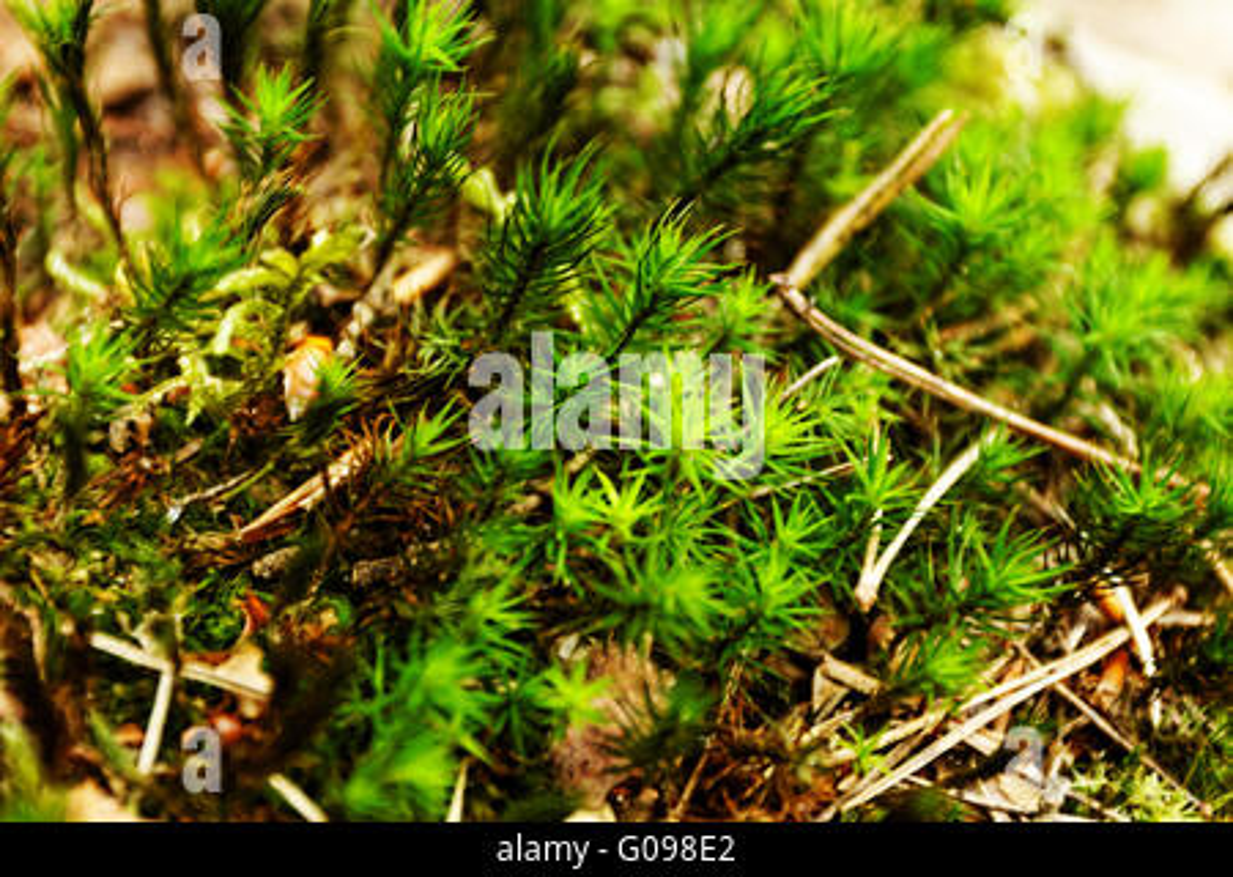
Give me the depth of the fallen branch fragment near (941, 385). Give it in centimetres. Roughly is fine. Don't use digits.
=> Nineteen centimetres.
Find the depth of the dry grass blade near (1004, 705). Give it in centimetres. Roughly is fine. Don't use digits.
=> Eighteen centimetres.
